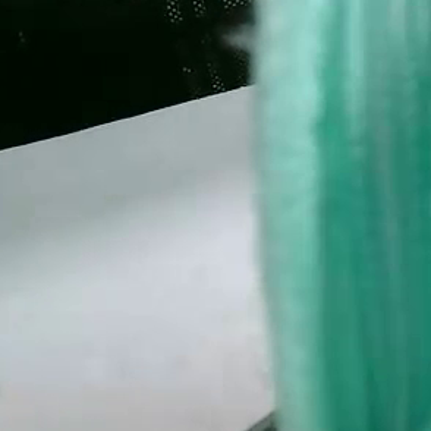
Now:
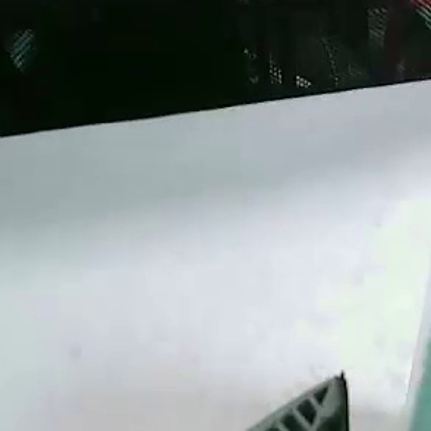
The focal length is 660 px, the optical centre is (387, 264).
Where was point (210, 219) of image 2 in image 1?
[148, 236]
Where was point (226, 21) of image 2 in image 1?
[160, 44]
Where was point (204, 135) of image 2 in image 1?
[140, 155]
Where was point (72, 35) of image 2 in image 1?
[2, 74]
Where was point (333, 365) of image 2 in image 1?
hidden
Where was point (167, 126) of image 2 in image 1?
[102, 151]
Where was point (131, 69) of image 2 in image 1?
[67, 103]
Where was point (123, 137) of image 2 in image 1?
[56, 166]
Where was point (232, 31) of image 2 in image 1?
[168, 54]
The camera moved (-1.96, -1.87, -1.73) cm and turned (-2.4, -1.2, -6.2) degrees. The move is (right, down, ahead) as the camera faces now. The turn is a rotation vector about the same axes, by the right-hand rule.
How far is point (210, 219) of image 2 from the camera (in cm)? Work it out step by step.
Match in image 1: (148, 236)
Lens distortion: small
Corrected for the turn = (148, 236) rotated by (2.4, 1.2, 6.2) degrees = (169, 184)
Disparity in x = 169 - 210 = -41 px
Pixels from centre = 169 - 387 = -218 px
Depth = (focal length * move right - pixels from centre * move ahead) / disparity = (660 * (-1.96) - (-218) * (-1.73)) / (-41) = (-1293.6 - 377.14) / (-41) = -1670.74 / (-41) = 40.7 cm
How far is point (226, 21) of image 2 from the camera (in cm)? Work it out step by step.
Match in image 1: (160, 44)
Lens distortion: small
Corrected for the turn = (160, 44) rotated by (2.4, 1.2, 6.2) degrees = (199, -8)
Disparity in y = -8 - 21 = -29 px
Pixels from centre = -8 - 264 = -272 px
Depth = (focal length * move down - pixels from centre * move ahead) / disparity = (660 * (-1.87) - (-272) * (-1.73)) / (-29) = (-1234.2 - 470.56) / (-29) = -1704.76 / (-29) = 58.8 cm
